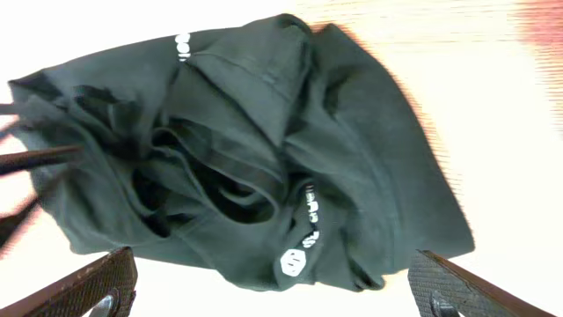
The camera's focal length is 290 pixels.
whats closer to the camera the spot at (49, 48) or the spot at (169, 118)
The spot at (169, 118).
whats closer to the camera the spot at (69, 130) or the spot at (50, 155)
The spot at (50, 155).
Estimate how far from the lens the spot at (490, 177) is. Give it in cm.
Around 19.9 cm.
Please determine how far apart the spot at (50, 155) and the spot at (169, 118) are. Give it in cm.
Around 8.2 cm.
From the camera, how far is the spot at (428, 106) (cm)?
Around 20.4 cm.
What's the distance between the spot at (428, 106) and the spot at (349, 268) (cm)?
Around 13.4 cm.
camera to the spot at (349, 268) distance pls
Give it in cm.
Around 21.9 cm.
